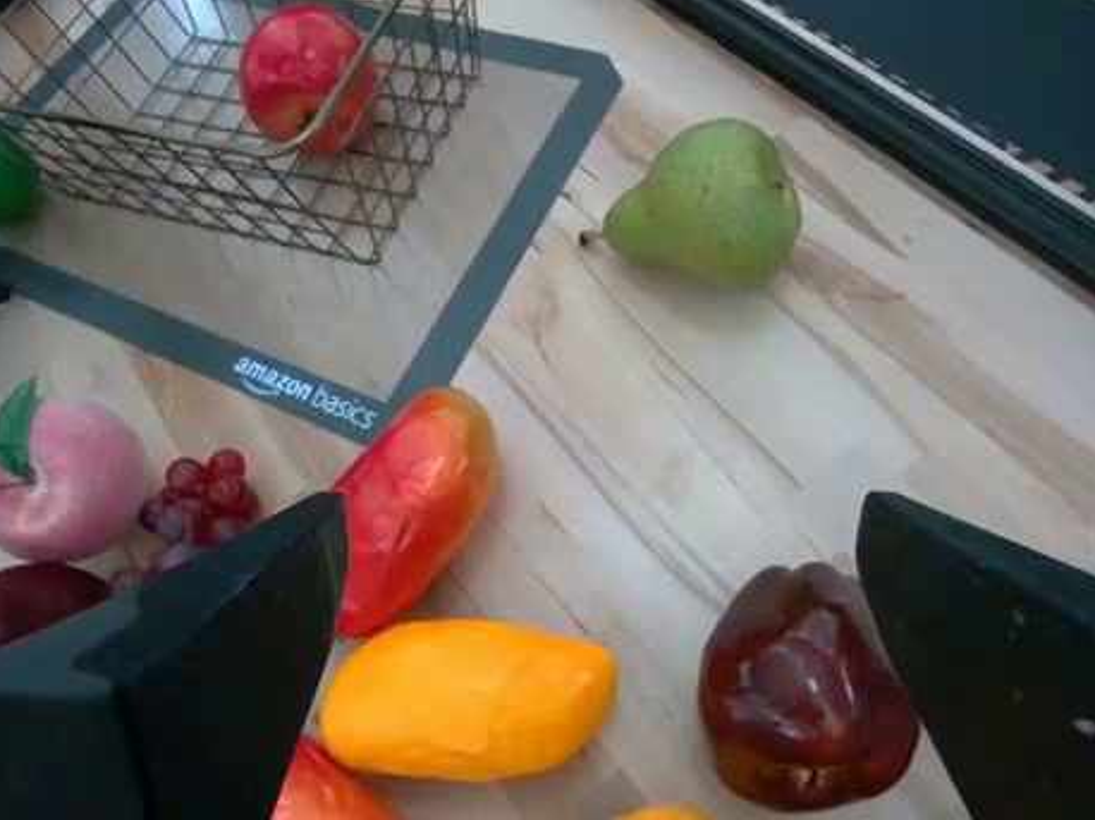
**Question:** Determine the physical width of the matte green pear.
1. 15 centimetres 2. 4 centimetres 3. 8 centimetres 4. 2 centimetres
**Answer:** 3. 8 centimetres

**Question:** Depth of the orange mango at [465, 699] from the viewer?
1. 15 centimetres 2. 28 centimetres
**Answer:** 2. 28 centimetres

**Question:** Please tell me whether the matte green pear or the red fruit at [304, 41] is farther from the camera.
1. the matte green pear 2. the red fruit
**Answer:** 2. the red fruit

